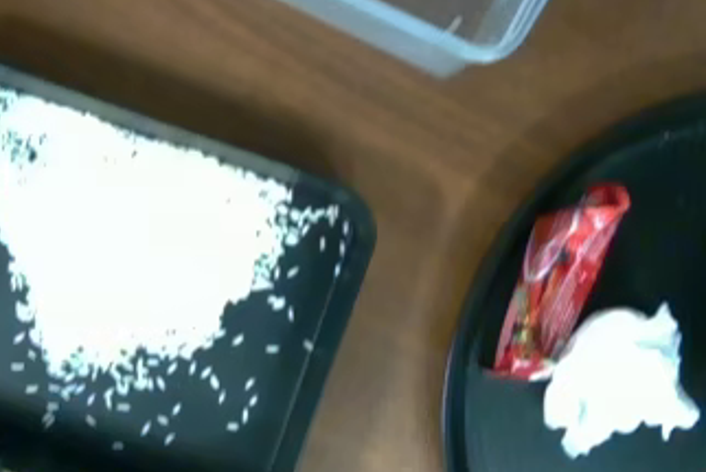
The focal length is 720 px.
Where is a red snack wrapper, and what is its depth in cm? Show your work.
Location: (571, 238)
Edge pixels: (508, 377), (596, 185)
Size in the image = sqrt((596 - 508)^2 + (377 - 185)^2) = 211 px
Real size: about 11.1 cm
Depth = focal length * real size / size in the image = 720 * 11.1 / 211 = 37.9 cm
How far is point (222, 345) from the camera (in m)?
0.38
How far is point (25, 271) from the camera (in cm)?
37.6
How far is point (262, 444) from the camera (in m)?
0.39
